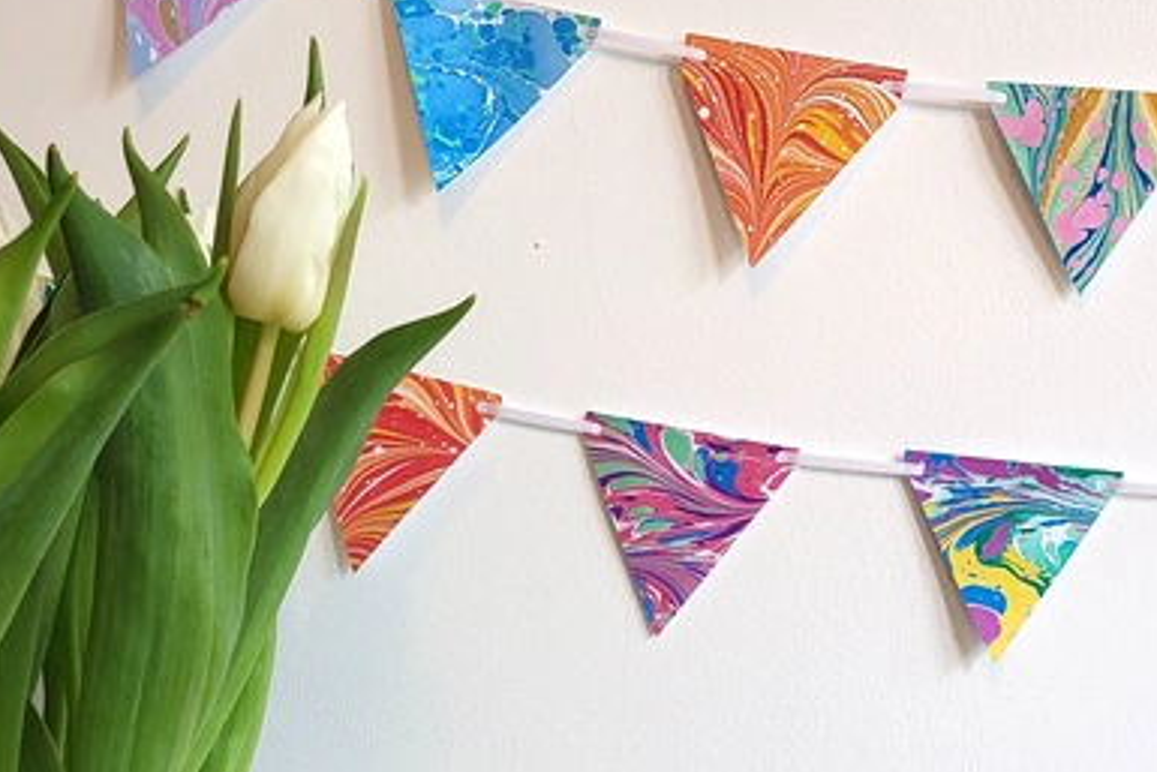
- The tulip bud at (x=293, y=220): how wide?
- roughly 2.5 centimeters
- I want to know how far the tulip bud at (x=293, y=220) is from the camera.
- roughly 66.6 centimeters
